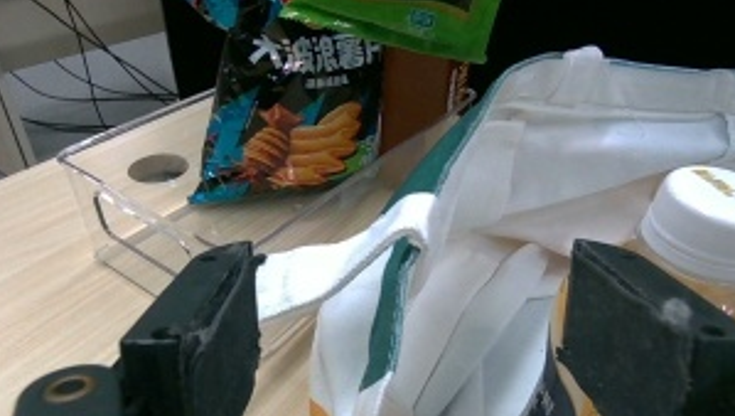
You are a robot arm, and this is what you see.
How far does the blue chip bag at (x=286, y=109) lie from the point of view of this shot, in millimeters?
356 mm
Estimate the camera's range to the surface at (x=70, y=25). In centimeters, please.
147.2 cm
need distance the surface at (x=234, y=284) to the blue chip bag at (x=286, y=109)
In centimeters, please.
28.5 cm
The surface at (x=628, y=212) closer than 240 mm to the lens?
no
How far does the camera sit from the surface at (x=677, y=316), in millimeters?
70 mm
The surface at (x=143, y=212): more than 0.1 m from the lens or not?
yes
